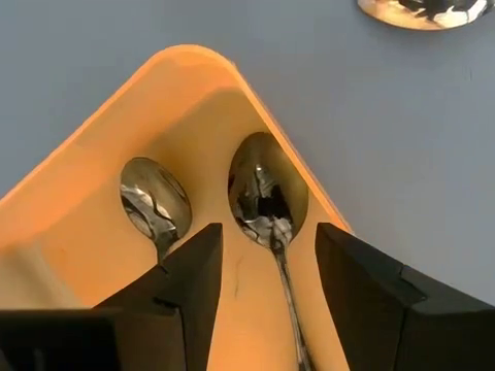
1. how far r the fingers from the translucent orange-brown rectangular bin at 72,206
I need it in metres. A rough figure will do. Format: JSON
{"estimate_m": 0.14}
